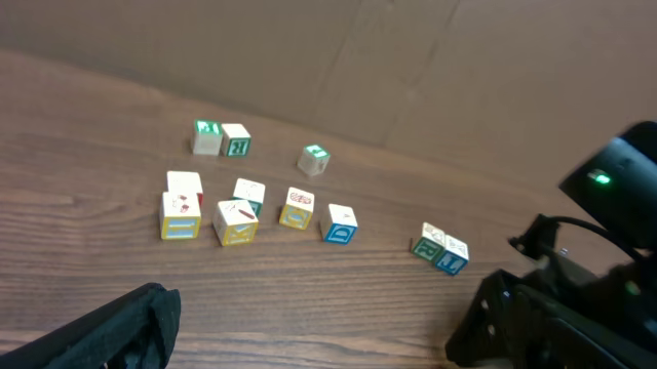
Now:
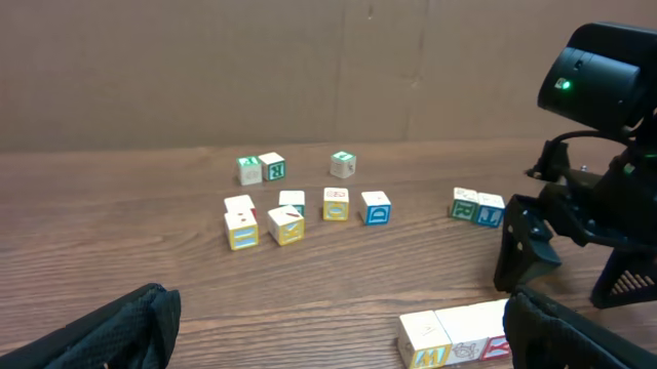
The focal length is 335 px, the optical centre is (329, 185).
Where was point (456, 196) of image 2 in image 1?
[424, 233]
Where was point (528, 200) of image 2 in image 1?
[510, 277]
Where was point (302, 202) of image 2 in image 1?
[260, 199]
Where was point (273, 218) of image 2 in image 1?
[222, 213]
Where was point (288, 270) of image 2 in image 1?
[225, 281]
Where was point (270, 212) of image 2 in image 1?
[220, 204]
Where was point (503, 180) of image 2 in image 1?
[468, 223]
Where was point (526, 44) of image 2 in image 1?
[526, 89]
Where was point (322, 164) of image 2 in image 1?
[291, 152]
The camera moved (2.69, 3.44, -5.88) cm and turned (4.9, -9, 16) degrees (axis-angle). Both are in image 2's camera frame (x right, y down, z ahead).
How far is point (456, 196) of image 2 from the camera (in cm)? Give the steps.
Same point in image 1: (424, 233)
Lens distortion: small
With the camera's turn undone = (424, 233) rotated by (-4.9, 9, -16) degrees = (500, 228)
Parallax in x = 500 - 456 = 44 px
Pixels from centre = 500 - 329 = 171 px
Depth = (focal length * move right - pixels from centre * move ahead) / parallax = (335 * 2.69 - 171 * (-5.88)) / 44 = (901.15 - (-1005.48)) / 44 = 1906.63 / 44 = 43.3 cm
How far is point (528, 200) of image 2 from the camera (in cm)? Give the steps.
Same point in image 1: (510, 277)
Lens distortion: small
With the camera's turn undone = (510, 277) rotated by (-4.9, 9, -16) degrees = (616, 251)
Parallax in x = 616 - 528 = 88 px
Pixels from centre = 616 - 329 = 287 px
Depth = (focal length * move right - pixels from centre * move ahead) / parallax = (335 * 2.69 - 287 * (-5.88)) / 88 = (901.15 - (-1687.56)) / 88 = 2588.71 / 88 = 29.4 cm
